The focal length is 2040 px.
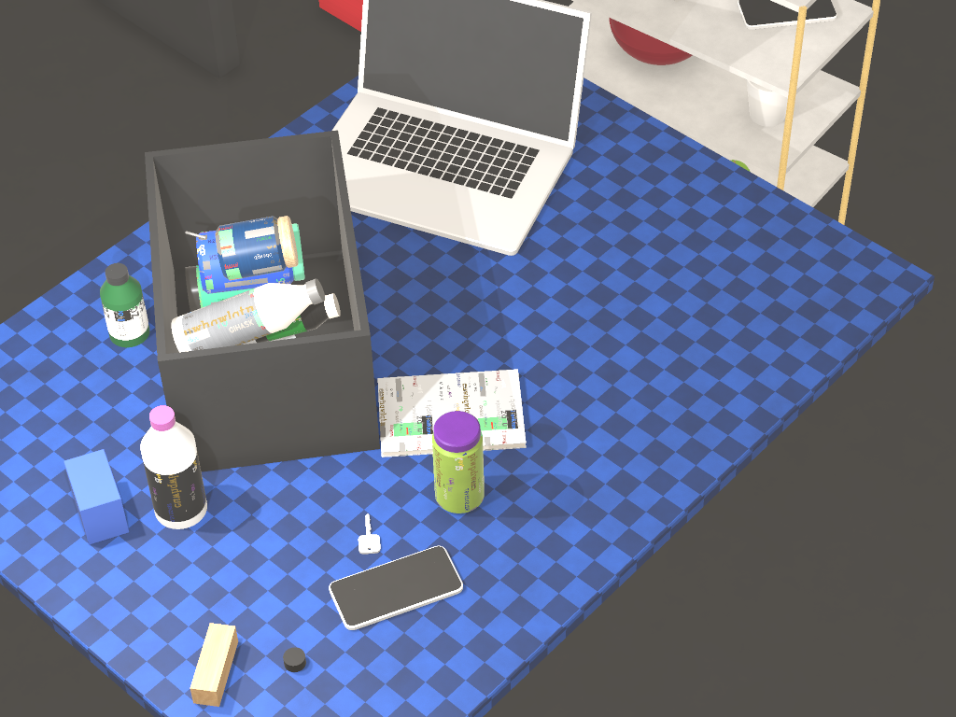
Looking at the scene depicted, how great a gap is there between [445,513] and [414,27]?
2.675ft

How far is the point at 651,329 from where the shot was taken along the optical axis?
9.156 ft

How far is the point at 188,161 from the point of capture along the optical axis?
8.966ft

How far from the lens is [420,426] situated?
2.67m

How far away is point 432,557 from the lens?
8.298ft

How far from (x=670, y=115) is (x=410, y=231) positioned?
0.65 m

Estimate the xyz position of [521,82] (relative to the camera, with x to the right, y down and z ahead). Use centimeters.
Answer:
(6.4, -40.6, 299.8)

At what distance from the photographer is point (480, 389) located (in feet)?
8.89

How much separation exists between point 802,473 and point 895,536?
19.7cm

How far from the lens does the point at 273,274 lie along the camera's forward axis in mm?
2720

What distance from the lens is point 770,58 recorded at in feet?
10.54

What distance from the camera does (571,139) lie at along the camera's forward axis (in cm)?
301.4

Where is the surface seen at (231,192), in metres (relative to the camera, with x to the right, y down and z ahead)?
(-0.338, -0.227, 2.786)

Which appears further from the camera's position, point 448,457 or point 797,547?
point 797,547

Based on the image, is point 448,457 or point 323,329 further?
point 323,329

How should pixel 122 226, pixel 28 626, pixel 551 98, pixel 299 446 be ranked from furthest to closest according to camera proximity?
pixel 122 226
pixel 28 626
pixel 551 98
pixel 299 446

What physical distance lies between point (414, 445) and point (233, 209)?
0.44m

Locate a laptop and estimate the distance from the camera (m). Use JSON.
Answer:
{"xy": [463, 114], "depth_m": 3.063}
